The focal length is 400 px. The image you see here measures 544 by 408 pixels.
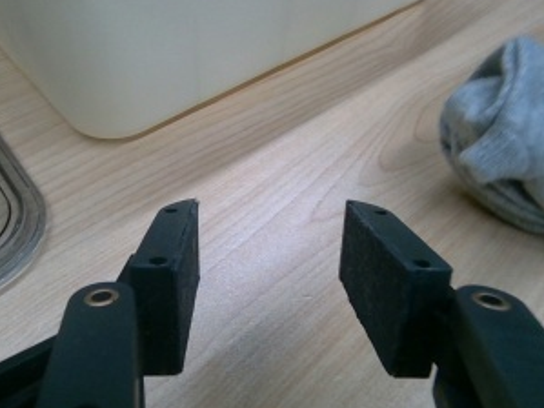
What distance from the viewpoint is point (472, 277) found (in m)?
0.150

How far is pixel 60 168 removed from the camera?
0.165 metres

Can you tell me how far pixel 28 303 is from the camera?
12.5 cm

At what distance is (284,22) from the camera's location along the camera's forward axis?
0.663 feet

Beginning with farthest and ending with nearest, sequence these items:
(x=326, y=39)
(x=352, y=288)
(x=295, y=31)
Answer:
(x=326, y=39), (x=295, y=31), (x=352, y=288)

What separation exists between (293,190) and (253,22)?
8.2 centimetres

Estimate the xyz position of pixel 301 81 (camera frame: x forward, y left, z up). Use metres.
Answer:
(0.224, -0.016, 0.069)

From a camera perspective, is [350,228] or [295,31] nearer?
[350,228]

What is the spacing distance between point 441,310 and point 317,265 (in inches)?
2.93

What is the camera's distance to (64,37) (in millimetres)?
135

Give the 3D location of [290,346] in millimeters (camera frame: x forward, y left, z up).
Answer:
(126, -6, -46)

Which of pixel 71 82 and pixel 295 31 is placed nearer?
pixel 71 82

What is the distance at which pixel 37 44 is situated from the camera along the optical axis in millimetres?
143

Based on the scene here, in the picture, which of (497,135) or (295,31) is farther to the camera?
(295,31)

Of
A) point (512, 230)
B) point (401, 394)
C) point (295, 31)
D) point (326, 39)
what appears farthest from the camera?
point (326, 39)

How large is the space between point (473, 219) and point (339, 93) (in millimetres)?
94

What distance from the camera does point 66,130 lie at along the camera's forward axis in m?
0.181

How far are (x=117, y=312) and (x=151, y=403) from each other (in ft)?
0.209

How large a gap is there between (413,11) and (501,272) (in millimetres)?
213

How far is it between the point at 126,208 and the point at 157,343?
92mm

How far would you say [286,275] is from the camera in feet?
0.469

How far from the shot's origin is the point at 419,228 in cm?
16.3

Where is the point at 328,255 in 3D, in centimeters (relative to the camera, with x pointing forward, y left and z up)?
(15.0, -2.1, -1.9)
